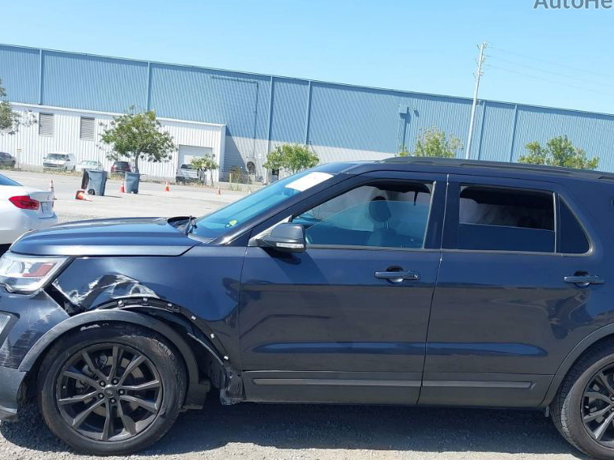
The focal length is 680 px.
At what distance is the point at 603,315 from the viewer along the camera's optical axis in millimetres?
4281

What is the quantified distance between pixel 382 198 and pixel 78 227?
6.82ft

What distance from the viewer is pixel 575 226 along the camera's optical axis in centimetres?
442

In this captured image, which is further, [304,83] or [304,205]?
[304,83]

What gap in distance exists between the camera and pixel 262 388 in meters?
4.14

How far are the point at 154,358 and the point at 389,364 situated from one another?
1410mm

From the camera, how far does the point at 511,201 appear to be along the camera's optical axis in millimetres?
4457

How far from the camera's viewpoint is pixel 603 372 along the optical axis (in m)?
4.35

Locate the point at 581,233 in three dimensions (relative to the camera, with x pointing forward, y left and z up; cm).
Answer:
(442, -182, -2)

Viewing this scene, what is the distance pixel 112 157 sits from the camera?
54.6m

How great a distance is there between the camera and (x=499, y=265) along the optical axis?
13.9ft

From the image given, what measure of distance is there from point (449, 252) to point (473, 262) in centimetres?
16

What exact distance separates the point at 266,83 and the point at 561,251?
6225 centimetres

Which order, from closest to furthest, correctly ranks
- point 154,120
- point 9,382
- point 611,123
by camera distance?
point 9,382, point 154,120, point 611,123

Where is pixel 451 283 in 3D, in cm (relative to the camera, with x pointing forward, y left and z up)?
(417, -90, -33)

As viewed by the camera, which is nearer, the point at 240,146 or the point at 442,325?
the point at 442,325

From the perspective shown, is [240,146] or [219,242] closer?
[219,242]

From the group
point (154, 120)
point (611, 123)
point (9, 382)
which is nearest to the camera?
point (9, 382)

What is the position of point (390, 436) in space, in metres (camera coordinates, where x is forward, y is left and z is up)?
(4.63, -0.57, -1.44)

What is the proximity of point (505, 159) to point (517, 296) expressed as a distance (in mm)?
61676

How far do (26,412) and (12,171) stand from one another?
48.4m

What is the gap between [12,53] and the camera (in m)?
63.5

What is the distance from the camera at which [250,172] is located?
6409cm
